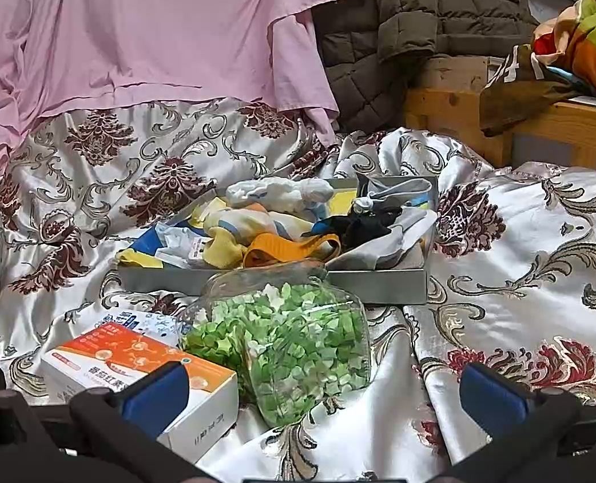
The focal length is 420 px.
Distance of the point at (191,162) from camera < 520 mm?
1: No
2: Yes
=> 1
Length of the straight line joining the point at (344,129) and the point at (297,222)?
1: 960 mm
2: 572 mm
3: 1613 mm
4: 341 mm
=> 2
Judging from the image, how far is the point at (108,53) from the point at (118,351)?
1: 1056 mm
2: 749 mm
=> 1
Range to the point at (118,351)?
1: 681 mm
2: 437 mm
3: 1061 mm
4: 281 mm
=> 4
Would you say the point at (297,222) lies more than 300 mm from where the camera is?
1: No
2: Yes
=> 2
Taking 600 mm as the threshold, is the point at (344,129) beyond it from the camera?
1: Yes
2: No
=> 1
